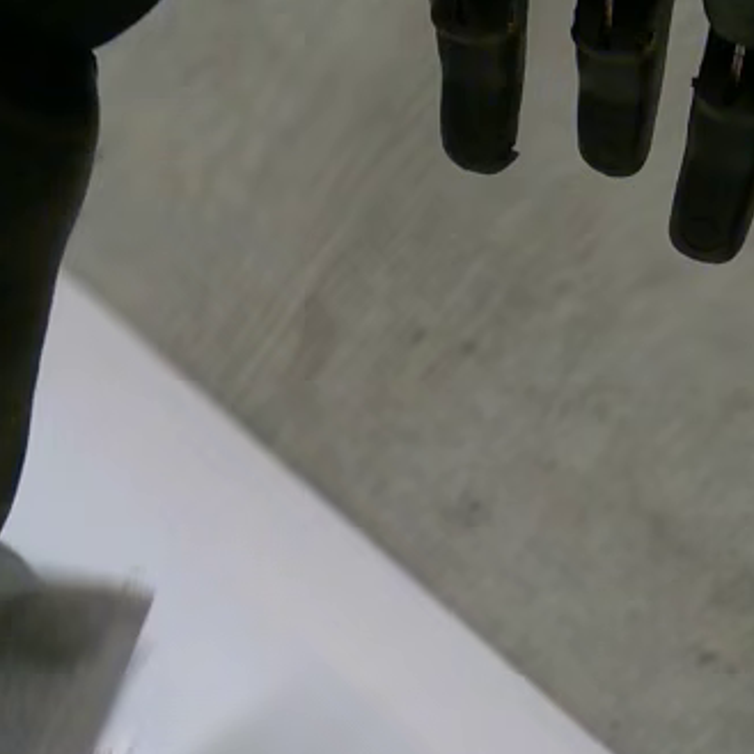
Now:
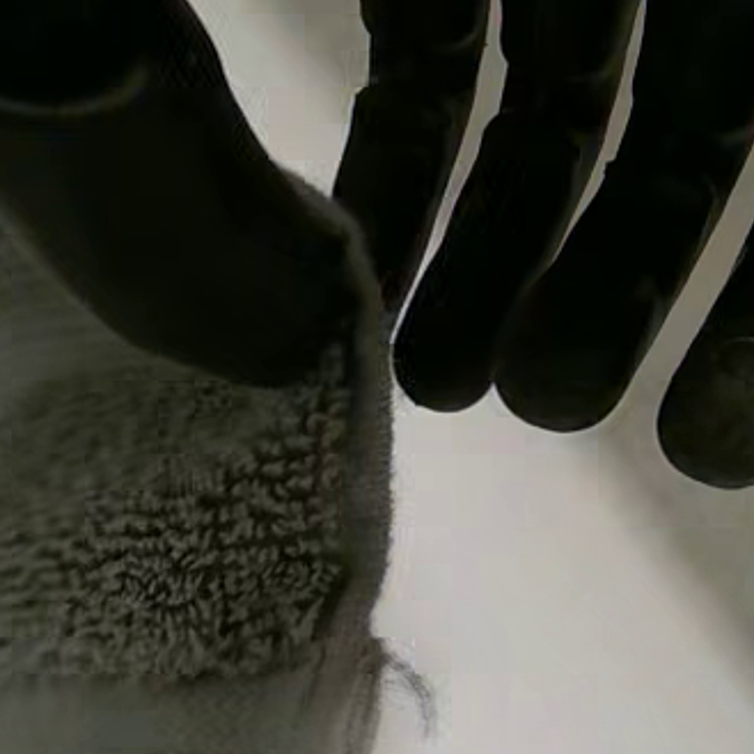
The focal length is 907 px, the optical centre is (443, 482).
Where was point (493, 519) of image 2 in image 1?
[345, 690]
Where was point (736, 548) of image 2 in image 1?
[584, 637]
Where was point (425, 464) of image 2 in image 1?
[266, 660]
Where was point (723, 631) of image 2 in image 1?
[592, 714]
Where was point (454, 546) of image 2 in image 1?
[309, 736]
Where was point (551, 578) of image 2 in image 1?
[412, 728]
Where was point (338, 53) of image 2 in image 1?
[107, 256]
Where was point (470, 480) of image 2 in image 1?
[315, 657]
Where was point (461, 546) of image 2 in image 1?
[316, 733]
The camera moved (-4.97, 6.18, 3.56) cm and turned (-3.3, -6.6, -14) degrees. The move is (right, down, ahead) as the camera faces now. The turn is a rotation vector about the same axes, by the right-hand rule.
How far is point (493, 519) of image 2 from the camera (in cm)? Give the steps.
In image 1: (345, 690)
Lens distortion: small
Without the rotation = (345, 690) rotated by (3.3, 6.6, 14) degrees = (409, 618)
Parallax in y = 618 - 519 = 99 px
Pixels from centre = 618 - 482 = 136 px
Depth = (focal length · move down - pixels from centre · move ahead) / parallax = (907 · 6.18 - 136 · 3.56) / 99 = (5605.26 - 484.16) / 99 = 5121.1 / 99 = 51.7 cm
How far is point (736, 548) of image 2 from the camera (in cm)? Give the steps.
In image 1: (584, 637)
Lens distortion: small
Without the rotation = (584, 637) rotated by (3.3, 6.6, 14) degrees = (654, 630)
Parallax in x = 654 - 736 = -82 px
Pixels from centre = 654 - 443 = 211 px
Depth = (focal length · move right - pixels from centre · move ahead) / parallax = (907 · (-4.97) - 211 · 3.56) / (-82) = (-4507.79 - 751.16) / (-82) = -5258.95 / (-82) = 64.1 cm
